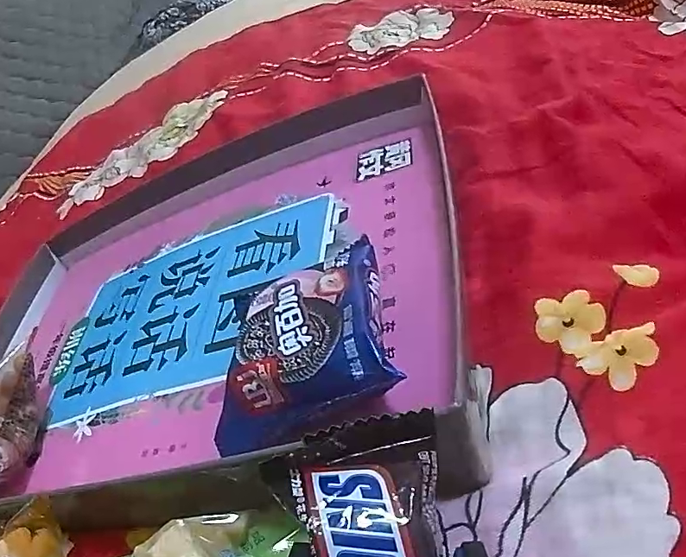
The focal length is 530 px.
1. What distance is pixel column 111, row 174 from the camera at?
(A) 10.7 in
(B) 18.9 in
B
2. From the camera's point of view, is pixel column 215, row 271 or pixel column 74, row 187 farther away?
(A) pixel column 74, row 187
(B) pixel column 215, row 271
A
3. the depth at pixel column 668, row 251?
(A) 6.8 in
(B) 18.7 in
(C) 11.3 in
A
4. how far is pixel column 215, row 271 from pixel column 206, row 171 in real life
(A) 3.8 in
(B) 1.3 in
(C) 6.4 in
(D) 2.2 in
A
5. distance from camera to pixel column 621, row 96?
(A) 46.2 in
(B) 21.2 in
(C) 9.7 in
C
